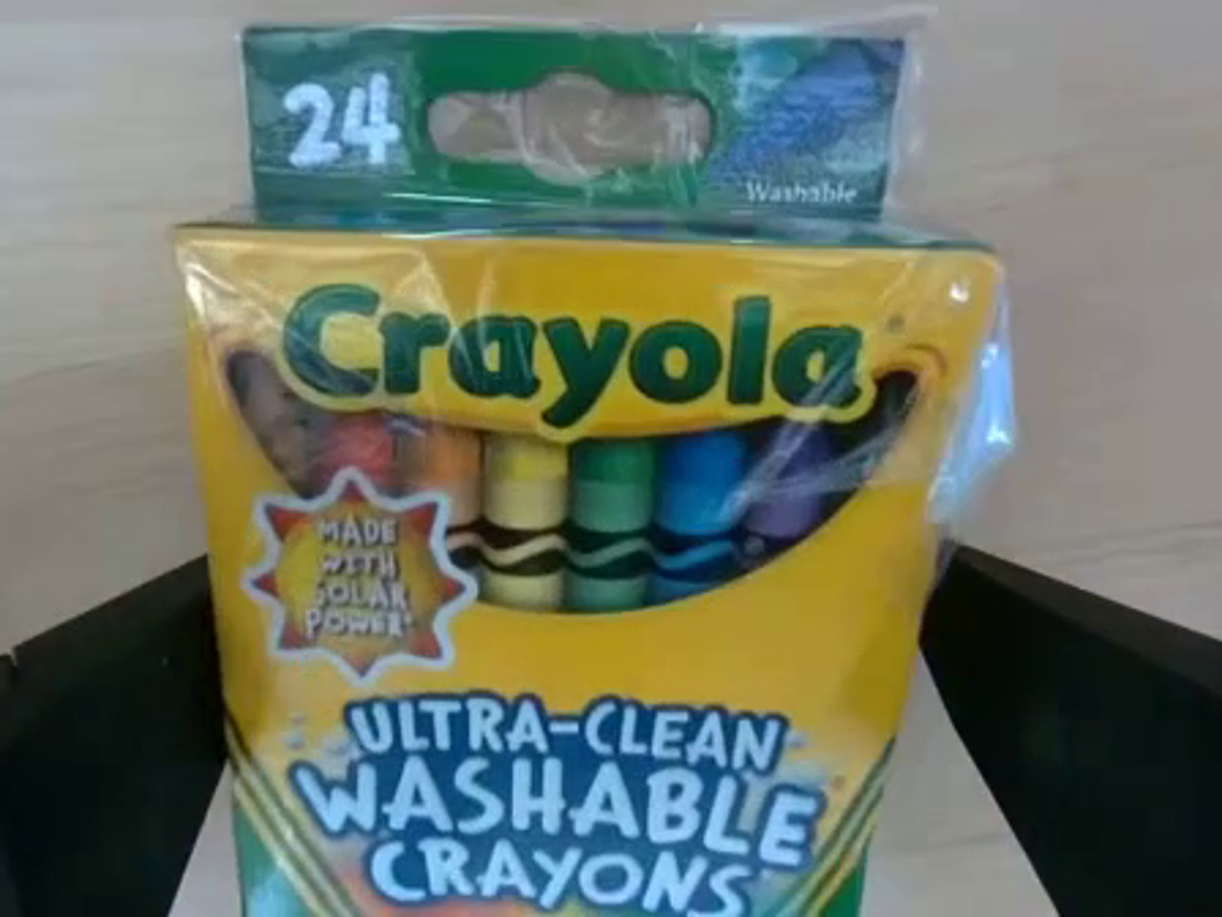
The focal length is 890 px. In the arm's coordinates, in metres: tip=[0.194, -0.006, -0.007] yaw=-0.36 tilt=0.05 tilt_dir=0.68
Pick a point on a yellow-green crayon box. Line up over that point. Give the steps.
Yellow-green crayon box: pixel (590, 648)
Spot straight below the gripper: (581, 589)
Error right in the image ≈ -0.002 m
Error up in the image ≈ 0.008 m (as if seen from straight overhead; perspective puts the point's pixel below the landing spot)
Image right, in the arm's axes = (cos(yaw), sin(yaw)) = (cos(-0.36), sin(-0.36)) = (0.936, -0.352)
Image up, in the arm's axes = (-sin(yaw), cos(yaw)) = (0.352, 0.936)
Move = error right · image right + error up · image up = -0.002 · (0.936, -0.352) + 0.008 · (0.352, 0.936) = (0.001, 0.008) m
New position = tip + move = (0.194, -0.006) + (0.001, 0.008) = (0.195, 0.002) m
Distance to move = √(0.001² + 0.008²) = 0.008 m
Lined up before the move (within 0.02 m)? 0.008 < 0.02, so yes
